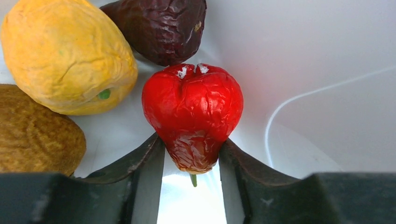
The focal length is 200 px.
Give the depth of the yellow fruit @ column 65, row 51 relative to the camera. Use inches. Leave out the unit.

3.2

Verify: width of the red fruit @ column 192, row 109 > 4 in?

No.

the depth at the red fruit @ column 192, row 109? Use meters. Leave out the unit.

0.097

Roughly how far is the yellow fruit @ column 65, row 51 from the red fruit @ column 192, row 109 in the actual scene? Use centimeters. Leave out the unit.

5.9

